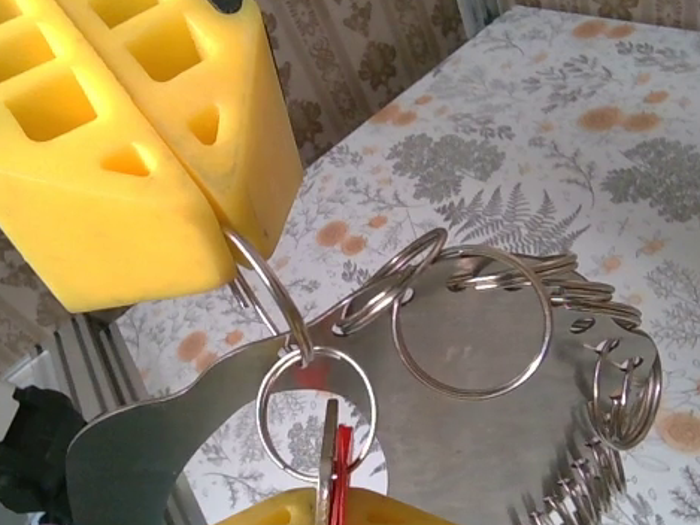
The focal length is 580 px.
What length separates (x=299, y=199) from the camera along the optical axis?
74.9 cm

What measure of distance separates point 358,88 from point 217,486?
60.0 centimetres

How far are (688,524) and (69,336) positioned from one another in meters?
0.708

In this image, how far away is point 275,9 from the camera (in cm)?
75.6

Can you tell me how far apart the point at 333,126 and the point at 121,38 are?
0.807 m

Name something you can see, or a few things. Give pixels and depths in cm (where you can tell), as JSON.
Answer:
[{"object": "key", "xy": [339, 482], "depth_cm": 7.9}, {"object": "coiled spring", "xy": [578, 485]}, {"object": "larger silver ring", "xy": [548, 333]}, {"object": "flat silvery plate", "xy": [129, 464]}, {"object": "small silver ring", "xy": [372, 390]}, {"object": "keyring", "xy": [266, 293]}]

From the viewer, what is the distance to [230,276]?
8.3 centimetres

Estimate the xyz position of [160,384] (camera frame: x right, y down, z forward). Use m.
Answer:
(-0.207, 0.133, 0.620)

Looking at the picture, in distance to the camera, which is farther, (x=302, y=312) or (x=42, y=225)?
(x=302, y=312)

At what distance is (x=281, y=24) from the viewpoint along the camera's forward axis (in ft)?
2.524

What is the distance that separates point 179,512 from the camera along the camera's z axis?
0.497m

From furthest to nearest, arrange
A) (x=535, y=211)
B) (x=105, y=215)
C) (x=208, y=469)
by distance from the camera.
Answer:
(x=535, y=211) → (x=208, y=469) → (x=105, y=215)

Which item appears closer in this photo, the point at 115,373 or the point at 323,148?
the point at 115,373

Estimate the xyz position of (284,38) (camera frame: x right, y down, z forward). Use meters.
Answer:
(-0.087, -0.294, 0.778)

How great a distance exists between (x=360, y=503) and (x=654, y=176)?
54.9cm

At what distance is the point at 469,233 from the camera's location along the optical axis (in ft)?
1.928

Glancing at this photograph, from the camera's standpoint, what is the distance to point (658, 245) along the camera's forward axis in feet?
1.619

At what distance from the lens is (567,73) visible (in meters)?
0.699
